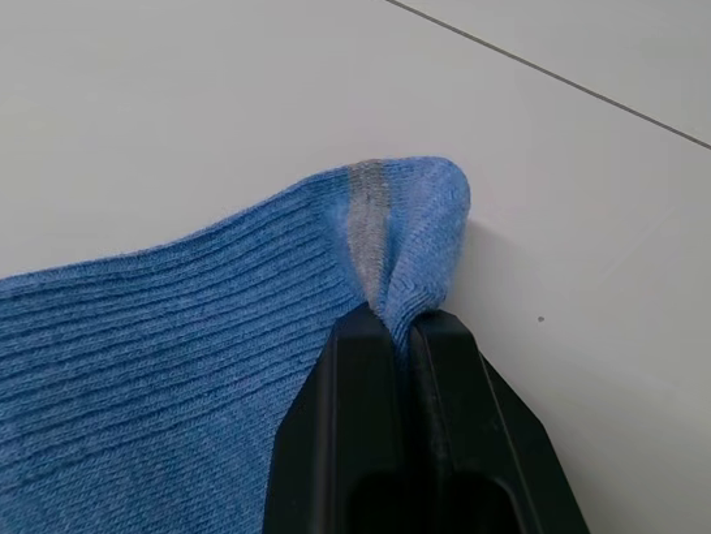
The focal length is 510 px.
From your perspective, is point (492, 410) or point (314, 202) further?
point (314, 202)

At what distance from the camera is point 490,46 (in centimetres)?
15.6

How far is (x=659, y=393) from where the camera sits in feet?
0.313

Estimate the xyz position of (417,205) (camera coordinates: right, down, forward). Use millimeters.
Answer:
(12, -12, 103)

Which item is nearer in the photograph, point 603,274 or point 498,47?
point 603,274

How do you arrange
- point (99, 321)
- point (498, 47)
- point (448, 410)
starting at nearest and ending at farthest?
point (448, 410), point (99, 321), point (498, 47)

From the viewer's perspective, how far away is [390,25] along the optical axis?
0.160 m

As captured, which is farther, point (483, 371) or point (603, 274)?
point (603, 274)

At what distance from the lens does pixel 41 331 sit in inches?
3.33

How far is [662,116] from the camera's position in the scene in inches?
5.56

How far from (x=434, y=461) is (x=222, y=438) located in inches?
1.61

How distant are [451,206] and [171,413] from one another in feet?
0.207

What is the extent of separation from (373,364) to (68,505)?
0.163 feet

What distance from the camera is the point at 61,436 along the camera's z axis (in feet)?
0.253

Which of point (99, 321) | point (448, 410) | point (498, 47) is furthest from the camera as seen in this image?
point (498, 47)

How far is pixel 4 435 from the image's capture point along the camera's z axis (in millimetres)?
74

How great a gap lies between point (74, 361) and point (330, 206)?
0.055 meters

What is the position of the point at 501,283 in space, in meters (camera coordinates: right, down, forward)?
(0.030, 0.003, 0.104)

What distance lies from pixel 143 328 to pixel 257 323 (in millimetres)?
20

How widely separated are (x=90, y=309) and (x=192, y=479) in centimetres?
3.5

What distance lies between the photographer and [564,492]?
0.057 meters

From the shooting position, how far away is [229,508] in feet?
0.257

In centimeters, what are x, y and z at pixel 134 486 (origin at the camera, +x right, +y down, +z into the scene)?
(-3.4, 3.4, 7.7)
